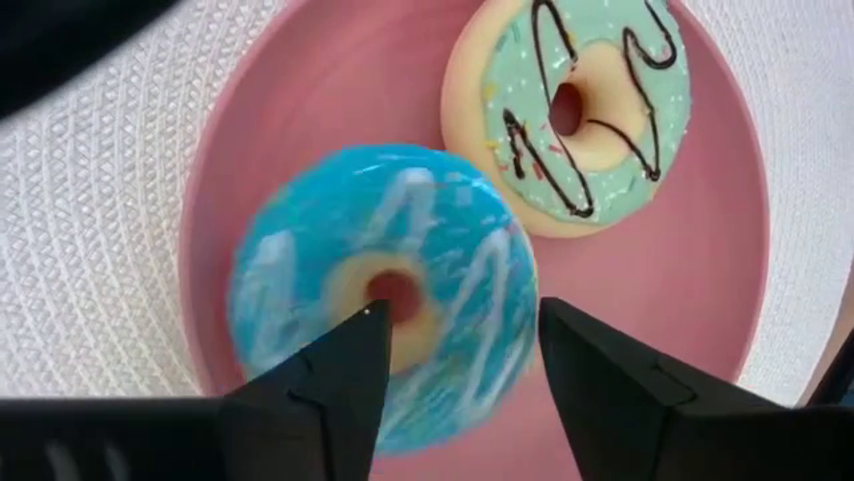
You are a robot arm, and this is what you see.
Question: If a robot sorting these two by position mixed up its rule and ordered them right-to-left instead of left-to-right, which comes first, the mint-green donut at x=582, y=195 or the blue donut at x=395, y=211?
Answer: The mint-green donut.

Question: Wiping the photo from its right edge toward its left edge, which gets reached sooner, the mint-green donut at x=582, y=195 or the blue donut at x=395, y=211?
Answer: The mint-green donut.

